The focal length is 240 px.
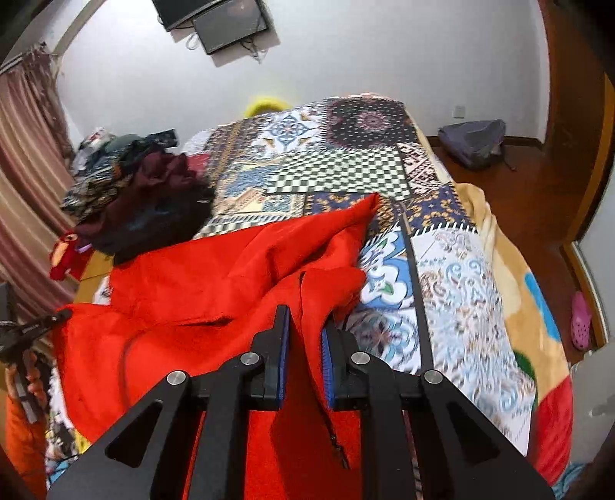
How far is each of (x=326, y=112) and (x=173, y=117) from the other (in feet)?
4.260

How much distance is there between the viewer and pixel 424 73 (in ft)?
3.104

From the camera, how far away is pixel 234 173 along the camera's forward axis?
548mm

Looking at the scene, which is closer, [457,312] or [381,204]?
[457,312]

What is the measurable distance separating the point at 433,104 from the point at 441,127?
17.6 cm

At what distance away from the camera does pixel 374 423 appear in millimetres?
49

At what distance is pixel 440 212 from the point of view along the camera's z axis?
263mm

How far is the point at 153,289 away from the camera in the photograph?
322mm

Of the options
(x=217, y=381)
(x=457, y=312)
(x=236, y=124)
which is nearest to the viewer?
(x=217, y=381)

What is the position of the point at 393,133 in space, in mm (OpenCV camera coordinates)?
(244, -318, 527)

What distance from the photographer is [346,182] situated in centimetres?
43.6

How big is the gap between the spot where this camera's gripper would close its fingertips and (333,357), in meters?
0.050

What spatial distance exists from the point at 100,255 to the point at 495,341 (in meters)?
1.177

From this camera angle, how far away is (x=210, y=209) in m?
0.469

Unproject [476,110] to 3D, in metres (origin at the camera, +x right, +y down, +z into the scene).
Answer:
(1.188, -0.966, 1.028)

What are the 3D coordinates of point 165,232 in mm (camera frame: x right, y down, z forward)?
(-260, -44, 402)

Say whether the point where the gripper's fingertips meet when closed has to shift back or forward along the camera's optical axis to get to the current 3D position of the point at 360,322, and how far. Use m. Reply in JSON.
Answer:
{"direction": "forward", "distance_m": 0.064}

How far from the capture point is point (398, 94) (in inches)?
43.22

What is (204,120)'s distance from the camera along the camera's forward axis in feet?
4.318

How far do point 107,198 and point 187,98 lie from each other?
4.344 ft

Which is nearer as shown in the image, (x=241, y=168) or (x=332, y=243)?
(x=332, y=243)

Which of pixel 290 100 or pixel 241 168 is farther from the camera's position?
pixel 290 100

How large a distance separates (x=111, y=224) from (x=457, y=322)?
533 mm

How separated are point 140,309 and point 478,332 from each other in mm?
431

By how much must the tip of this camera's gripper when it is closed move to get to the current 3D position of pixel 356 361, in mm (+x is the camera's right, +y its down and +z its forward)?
(19, 1, -53)

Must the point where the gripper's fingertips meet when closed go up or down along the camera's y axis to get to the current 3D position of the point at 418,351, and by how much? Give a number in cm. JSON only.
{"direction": "down", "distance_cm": 3.6}

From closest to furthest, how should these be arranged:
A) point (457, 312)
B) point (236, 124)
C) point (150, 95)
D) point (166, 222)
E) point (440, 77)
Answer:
1. point (457, 312)
2. point (166, 222)
3. point (236, 124)
4. point (440, 77)
5. point (150, 95)
